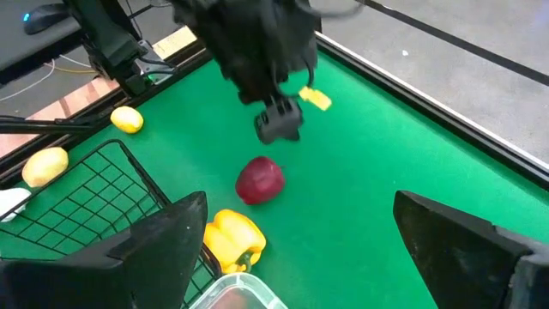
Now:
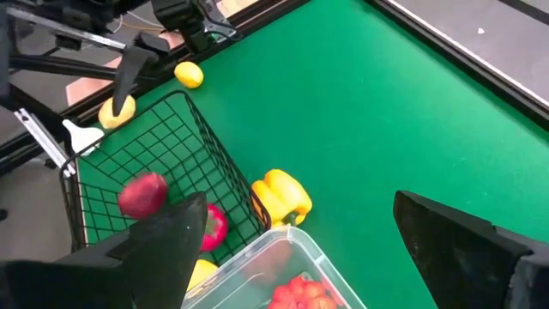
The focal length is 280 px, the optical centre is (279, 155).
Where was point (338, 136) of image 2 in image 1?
[285, 167]
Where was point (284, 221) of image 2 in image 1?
[238, 263]
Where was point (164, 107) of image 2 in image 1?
[98, 159]
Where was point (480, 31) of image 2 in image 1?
[405, 53]
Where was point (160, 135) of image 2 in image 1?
[97, 188]
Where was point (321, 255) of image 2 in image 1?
[273, 299]
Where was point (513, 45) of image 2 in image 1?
[431, 65]
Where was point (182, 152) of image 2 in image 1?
[124, 203]
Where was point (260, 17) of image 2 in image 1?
[197, 57]
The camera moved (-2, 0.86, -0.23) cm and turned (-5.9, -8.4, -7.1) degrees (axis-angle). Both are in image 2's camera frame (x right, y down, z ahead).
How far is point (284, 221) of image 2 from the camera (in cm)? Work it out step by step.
Same point in image 1: (238, 263)
Lens distortion: small
Corrected for the turn = (238, 263) rotated by (5.9, 8.4, 7.1) degrees = (269, 227)
Parallax in x = 269 − 284 = -15 px
Pixels from centre = 269 − 279 = -10 px
Depth = (focal length × move right − pixels from centre × move ahead) / parallax = (280 × (-2) − (-10) × (-0.23)) / (-15) = (-560 − 2.3) / (-15) = -562.3 / (-15) = 37.5 cm
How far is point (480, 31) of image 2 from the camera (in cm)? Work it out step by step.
Same point in image 1: (405, 53)
Lens distortion: small
Corrected for the turn = (405, 53) rotated by (5.9, 8.4, 7.1) degrees = (481, 30)
Parallax in x = 481 − 480 = 1 px, too small to triangulate
Estimated depth ≈ 154.5 cm
